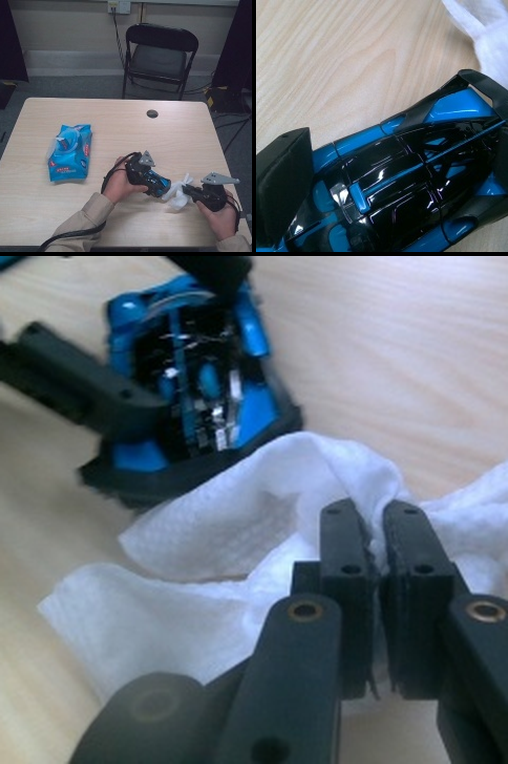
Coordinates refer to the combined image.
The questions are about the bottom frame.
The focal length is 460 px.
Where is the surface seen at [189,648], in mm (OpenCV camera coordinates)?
(-13, 29, 100)

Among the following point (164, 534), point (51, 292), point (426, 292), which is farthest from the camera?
point (51, 292)

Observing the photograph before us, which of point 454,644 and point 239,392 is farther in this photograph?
point 239,392

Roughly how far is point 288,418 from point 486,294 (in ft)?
0.442

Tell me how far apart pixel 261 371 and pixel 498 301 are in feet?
0.402

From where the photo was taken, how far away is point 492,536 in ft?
0.303

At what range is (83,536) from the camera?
17.4cm

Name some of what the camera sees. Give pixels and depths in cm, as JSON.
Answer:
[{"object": "crumpled white wipe", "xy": [223, 538], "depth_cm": 11.6}]

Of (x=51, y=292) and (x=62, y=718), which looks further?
(x=51, y=292)

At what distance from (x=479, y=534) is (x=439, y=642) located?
0.037 m

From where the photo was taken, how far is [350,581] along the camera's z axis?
67 millimetres

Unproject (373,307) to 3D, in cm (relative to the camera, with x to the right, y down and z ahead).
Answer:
(5.7, -9.6, 21.1)

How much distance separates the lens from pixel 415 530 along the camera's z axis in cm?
7.8

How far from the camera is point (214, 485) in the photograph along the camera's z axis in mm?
117

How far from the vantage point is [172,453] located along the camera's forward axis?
0.486 feet

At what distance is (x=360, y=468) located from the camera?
0.088 meters

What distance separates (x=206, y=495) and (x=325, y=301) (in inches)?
6.01

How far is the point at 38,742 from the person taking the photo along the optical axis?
136 mm
